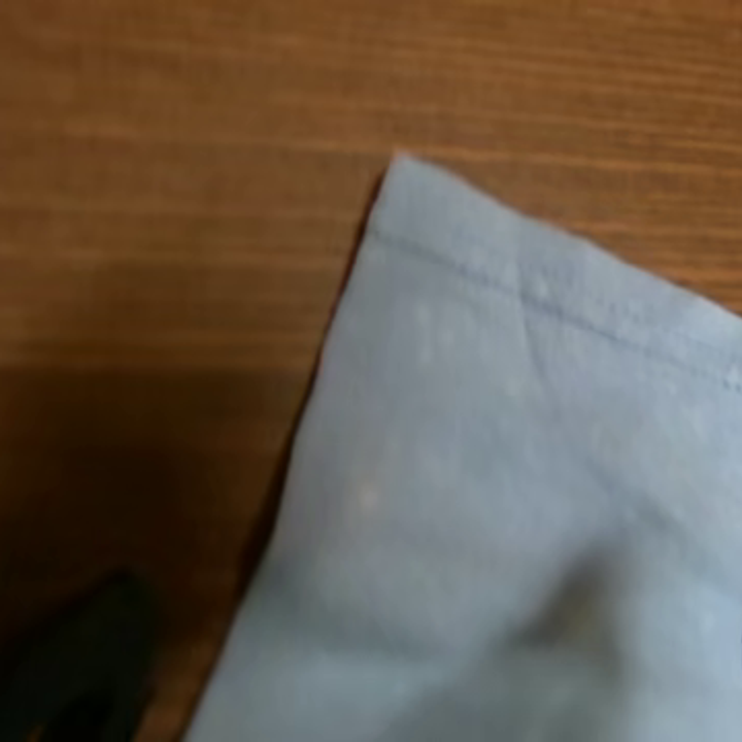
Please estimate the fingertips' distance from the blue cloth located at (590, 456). 5.2 cm
